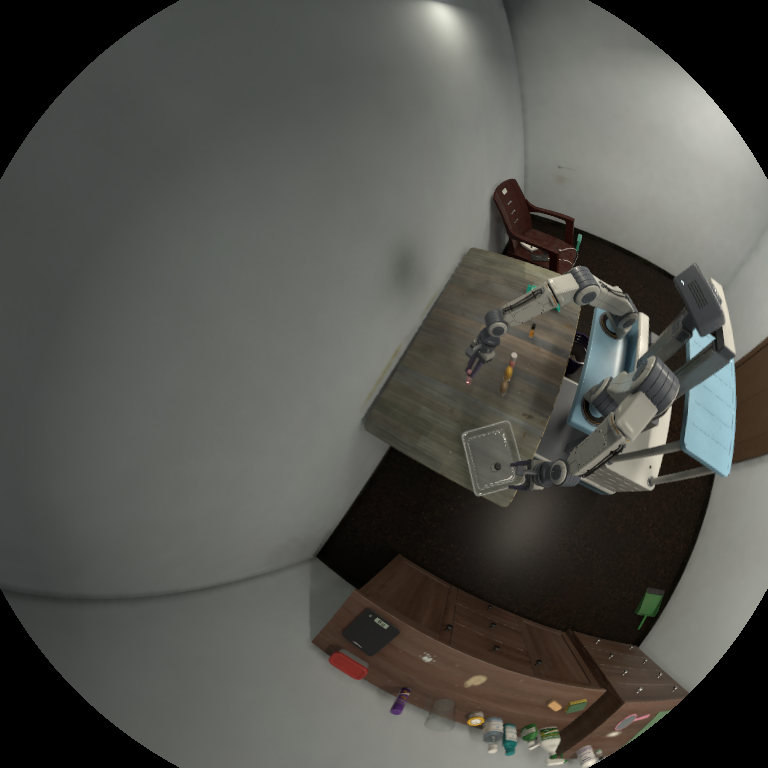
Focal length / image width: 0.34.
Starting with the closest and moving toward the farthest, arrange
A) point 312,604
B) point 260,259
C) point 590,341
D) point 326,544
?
1. point 260,259
2. point 590,341
3. point 312,604
4. point 326,544

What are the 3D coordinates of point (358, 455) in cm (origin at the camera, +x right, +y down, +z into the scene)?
(-14.1, 39.5, 140.6)

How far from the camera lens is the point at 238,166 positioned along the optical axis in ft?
1.103

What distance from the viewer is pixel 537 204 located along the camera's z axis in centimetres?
201.7

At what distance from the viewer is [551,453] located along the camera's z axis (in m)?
1.282

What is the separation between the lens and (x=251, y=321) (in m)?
0.561

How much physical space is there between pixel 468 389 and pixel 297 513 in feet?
3.261

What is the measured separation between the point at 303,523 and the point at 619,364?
1625 mm

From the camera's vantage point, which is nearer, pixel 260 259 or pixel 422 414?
pixel 260 259

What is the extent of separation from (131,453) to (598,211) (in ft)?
11.562

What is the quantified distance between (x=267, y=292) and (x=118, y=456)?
539 mm

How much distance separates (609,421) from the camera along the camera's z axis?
373 millimetres

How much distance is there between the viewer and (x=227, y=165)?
1.042ft

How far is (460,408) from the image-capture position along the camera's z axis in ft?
3.468

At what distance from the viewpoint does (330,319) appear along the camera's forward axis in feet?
2.576

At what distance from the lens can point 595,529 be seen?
1.154 m

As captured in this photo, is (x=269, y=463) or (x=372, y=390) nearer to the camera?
(x=269, y=463)

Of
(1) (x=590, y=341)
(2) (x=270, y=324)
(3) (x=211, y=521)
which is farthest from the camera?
(1) (x=590, y=341)

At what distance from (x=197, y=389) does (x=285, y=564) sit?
52.68 inches

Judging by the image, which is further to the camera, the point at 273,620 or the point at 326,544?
the point at 326,544

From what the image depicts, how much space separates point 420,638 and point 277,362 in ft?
3.732

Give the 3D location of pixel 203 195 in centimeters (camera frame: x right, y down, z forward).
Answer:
(-34.1, -35.6, 31.9)

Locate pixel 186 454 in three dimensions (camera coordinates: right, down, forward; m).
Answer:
(-0.514, 0.183, 0.530)
